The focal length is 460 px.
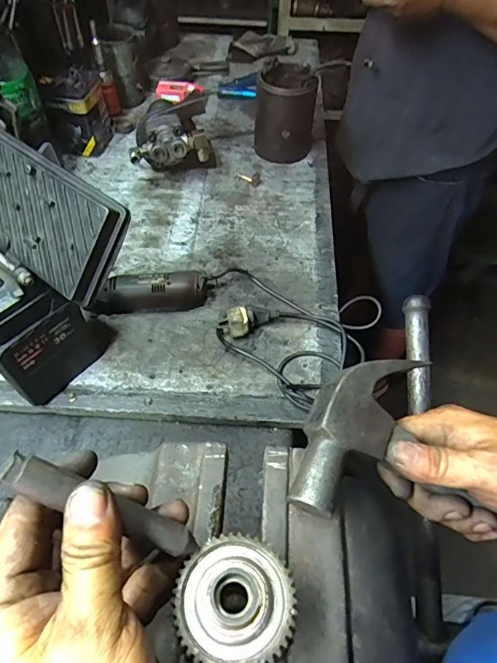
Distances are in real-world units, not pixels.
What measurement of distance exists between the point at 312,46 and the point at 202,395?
107.9 cm

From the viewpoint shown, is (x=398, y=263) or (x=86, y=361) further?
(x=398, y=263)

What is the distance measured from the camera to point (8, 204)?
17.94 inches

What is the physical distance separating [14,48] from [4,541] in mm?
757

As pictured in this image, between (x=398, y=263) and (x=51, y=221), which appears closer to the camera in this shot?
(x=51, y=221)

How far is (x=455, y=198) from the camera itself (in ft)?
3.077

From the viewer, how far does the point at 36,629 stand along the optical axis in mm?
185

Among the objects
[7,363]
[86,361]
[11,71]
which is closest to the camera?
[7,363]

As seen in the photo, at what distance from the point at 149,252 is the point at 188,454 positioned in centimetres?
51.4

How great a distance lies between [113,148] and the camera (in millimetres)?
928

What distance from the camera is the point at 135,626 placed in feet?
0.623

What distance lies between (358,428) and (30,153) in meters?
0.411

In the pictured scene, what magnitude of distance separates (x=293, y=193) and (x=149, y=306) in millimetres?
372

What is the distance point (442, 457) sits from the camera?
0.929 feet

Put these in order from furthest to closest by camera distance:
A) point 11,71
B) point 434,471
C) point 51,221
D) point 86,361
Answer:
point 11,71 > point 86,361 > point 51,221 > point 434,471

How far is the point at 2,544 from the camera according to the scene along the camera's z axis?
20.3cm

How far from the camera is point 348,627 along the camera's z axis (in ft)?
0.821

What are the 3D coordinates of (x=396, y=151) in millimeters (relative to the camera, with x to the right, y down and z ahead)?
(289, -352, 891)

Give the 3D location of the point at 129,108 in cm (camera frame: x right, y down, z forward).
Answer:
(-26.2, -49.1, 100.4)

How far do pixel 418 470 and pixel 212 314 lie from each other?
443mm

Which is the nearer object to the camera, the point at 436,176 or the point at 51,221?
the point at 51,221

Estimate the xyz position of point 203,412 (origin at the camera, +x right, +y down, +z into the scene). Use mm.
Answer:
(-58, 106, 596)

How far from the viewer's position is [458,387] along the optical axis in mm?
1634
